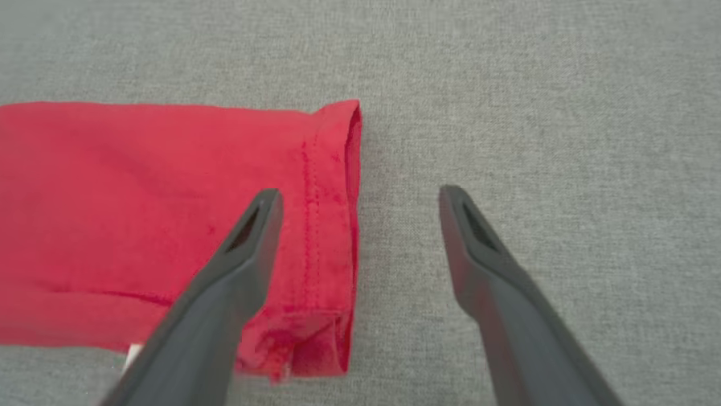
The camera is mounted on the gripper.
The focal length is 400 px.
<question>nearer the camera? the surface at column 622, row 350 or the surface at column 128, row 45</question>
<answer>Looks like the surface at column 622, row 350.</answer>
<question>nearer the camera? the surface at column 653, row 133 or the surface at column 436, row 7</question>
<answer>Looks like the surface at column 653, row 133.</answer>
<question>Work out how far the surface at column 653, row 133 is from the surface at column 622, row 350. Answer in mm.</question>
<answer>Roughly 96 millimetres in a straight line.</answer>
